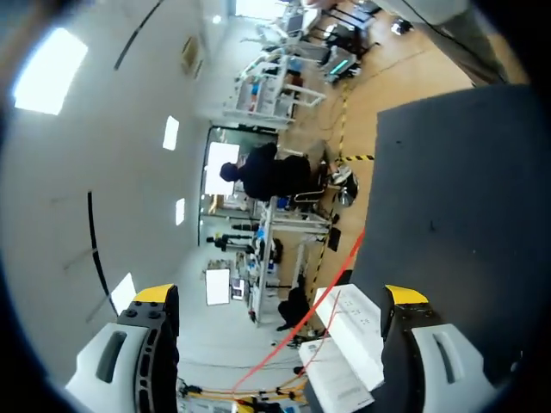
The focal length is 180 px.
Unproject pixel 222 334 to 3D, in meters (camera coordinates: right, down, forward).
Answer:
(-0.979, 2.105, 2.456)

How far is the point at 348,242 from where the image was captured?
1691 millimetres

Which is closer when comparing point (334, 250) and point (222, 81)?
point (334, 250)

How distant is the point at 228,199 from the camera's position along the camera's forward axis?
6003 mm

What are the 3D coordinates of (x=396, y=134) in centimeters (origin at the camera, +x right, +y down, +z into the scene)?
(26.2, -17.1, 32.2)

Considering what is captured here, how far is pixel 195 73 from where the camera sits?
289.4 centimetres

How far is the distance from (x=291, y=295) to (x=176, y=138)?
3674mm

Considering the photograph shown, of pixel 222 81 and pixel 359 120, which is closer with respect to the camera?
pixel 359 120

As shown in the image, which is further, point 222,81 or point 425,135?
point 222,81

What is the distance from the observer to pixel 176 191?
150.23 inches

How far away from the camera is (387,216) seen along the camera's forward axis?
0.35 m

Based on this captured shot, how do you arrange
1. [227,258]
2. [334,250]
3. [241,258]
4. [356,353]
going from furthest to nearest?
[227,258] > [241,258] > [334,250] > [356,353]

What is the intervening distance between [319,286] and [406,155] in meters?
2.13

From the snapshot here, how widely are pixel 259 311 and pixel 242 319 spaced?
51.93 inches

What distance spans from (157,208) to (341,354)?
364.6cm

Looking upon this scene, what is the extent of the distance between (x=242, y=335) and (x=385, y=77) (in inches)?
156.68

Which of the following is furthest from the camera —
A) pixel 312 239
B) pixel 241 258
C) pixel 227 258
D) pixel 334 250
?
pixel 227 258

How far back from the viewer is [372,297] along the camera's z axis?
0.35 m

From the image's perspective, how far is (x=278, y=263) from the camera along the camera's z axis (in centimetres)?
403.2

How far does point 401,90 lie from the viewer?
980 mm

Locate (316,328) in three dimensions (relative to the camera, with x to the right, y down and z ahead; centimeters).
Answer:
(47.4, 153.7, 198.1)

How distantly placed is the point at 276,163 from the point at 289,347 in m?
2.78

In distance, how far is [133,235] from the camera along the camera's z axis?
210.4 centimetres
